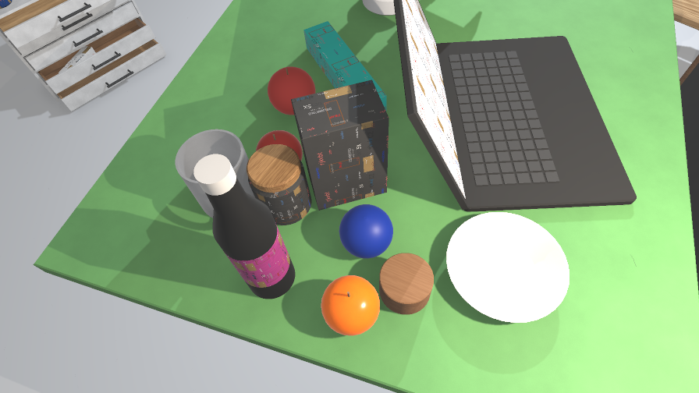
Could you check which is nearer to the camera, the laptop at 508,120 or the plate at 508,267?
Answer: the plate
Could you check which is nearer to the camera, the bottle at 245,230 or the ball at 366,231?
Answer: the bottle
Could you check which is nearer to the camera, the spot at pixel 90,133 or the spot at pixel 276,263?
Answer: the spot at pixel 276,263
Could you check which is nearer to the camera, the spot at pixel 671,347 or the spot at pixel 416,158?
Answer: the spot at pixel 671,347
